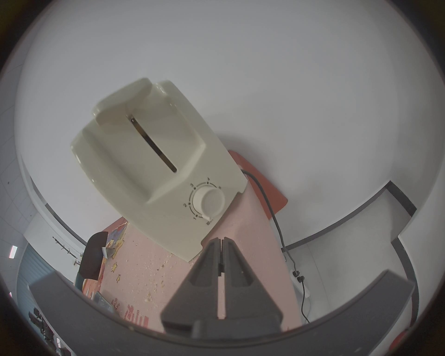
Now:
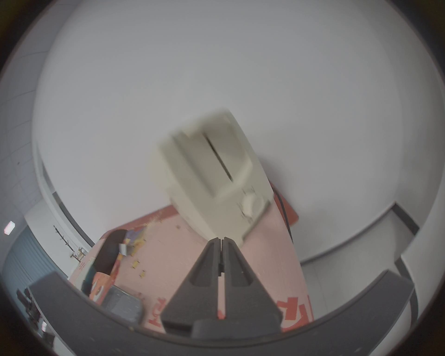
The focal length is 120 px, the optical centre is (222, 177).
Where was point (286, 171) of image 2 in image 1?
[267, 151]
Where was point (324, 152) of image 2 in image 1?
[310, 126]
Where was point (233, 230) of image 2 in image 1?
[187, 235]
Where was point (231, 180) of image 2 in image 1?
[175, 172]
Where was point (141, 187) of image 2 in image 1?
hidden
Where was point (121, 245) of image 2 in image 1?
[103, 249]
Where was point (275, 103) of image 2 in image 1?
[246, 71]
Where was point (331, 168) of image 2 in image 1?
[320, 145]
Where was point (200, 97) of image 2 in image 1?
[158, 76]
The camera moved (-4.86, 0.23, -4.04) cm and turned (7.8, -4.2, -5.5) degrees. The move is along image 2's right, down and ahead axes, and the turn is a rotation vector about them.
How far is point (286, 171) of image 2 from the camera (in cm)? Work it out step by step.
In image 1: (267, 151)
Lens distortion: too large to triangulate
Estimated depth ≈ 34.5 cm
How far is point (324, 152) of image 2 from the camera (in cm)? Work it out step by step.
In image 1: (310, 126)
Lens distortion: too large to triangulate
Estimated depth ≈ 29.9 cm
